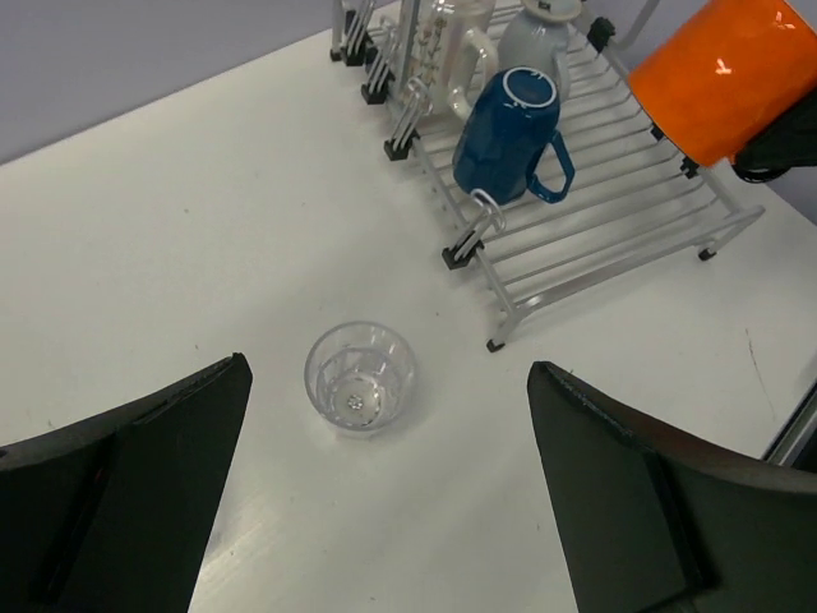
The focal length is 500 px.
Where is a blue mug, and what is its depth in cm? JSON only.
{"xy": [508, 130], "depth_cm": 42.5}
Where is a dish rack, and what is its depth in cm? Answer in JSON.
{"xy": [642, 203], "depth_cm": 60.1}
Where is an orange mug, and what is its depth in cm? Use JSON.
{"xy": [738, 64], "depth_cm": 29.4}
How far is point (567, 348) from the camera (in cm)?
50.3
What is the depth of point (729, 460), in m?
0.077
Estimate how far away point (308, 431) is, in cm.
43.1
